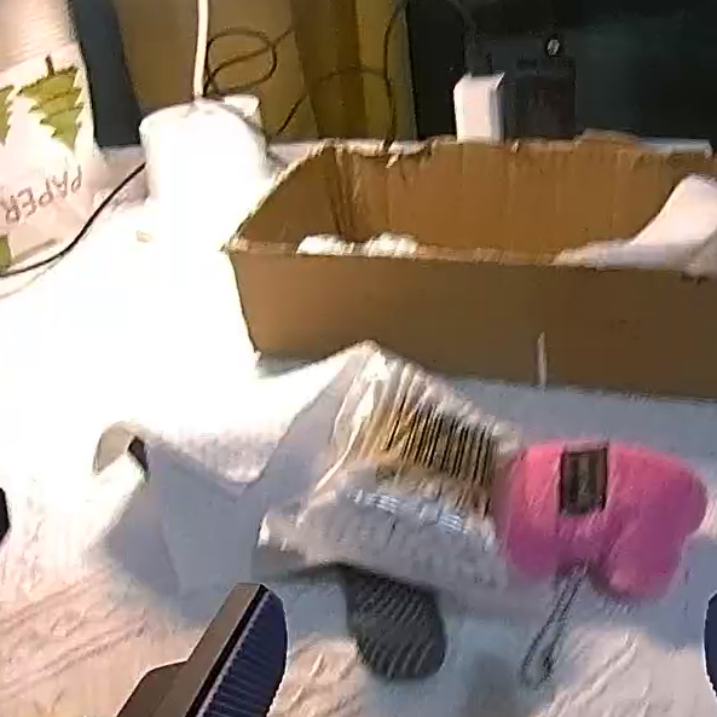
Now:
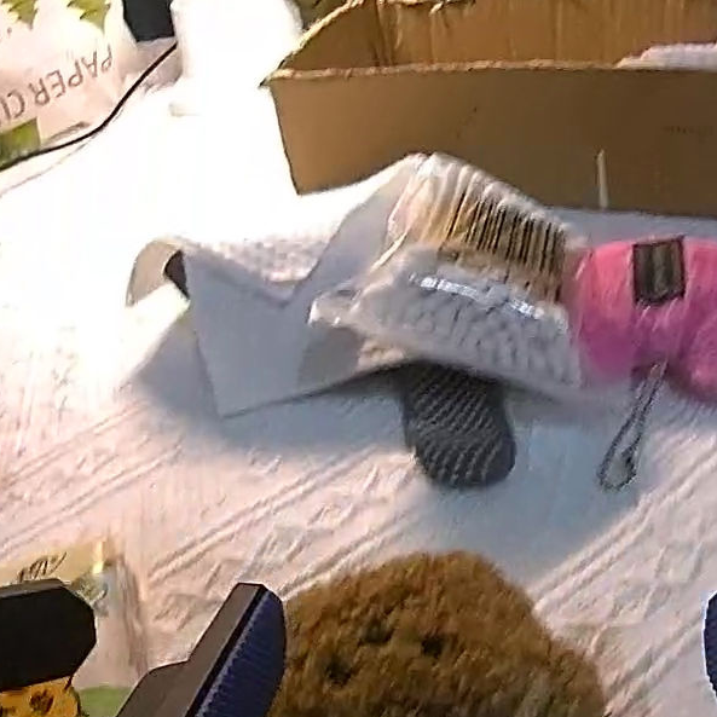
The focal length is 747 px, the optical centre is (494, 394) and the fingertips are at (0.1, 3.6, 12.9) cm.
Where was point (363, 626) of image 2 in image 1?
out of view
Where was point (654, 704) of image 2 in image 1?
out of view
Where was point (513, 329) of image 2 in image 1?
[444, 543]
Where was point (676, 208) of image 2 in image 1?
[613, 386]
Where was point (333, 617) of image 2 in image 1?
out of view
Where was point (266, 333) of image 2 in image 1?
[221, 524]
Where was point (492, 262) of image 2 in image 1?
[427, 478]
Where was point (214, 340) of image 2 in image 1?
[174, 526]
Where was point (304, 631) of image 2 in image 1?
out of view
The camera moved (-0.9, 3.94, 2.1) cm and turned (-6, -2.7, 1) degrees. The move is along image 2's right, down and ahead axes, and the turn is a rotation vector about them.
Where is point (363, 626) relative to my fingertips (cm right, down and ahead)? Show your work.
Same point in image 1: out of view, so can't triangulate
Depth ~ 14.3 cm
Right of the camera ~ -2.6 cm
Down from the camera ~ 4.6 cm
From the fingertips = (right, down, depth) - fingertips = (-2.6, 4.6, 14.3) - (0.1, 3.6, 12.9) = (-2.7, 1.0, 1.4) cm
Between the fingers? maybe
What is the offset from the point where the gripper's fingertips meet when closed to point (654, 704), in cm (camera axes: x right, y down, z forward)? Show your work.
Same point in image 1: out of view, so can't triangulate
Depth ~ 15.4 cm
Right of the camera ~ 3.6 cm
Down from the camera ~ 6.9 cm
From the fingertips = (right, down, depth) - fingertips = (3.6, 6.9, 15.4) - (0.1, 3.6, 12.9) = (3.5, 3.3, 2.5) cm
Between the fingers? no
